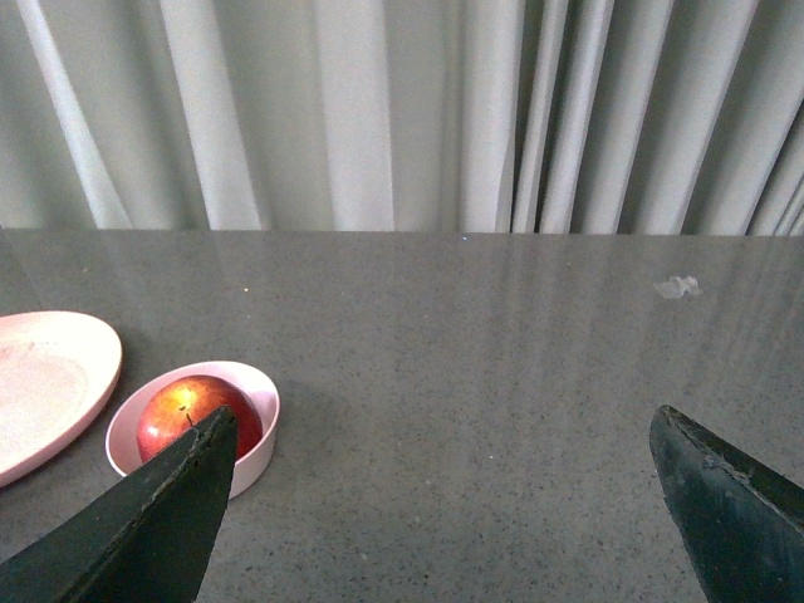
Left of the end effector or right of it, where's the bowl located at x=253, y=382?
Left.

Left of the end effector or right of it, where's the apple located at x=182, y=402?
Left.

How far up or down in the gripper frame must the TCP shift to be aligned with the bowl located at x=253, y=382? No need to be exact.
0.19 meters down.

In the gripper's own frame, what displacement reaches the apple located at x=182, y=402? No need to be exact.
0.15 meters left / 0.15 meters down / 0.17 meters forward.

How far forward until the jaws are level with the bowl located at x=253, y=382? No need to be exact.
0.25 meters.

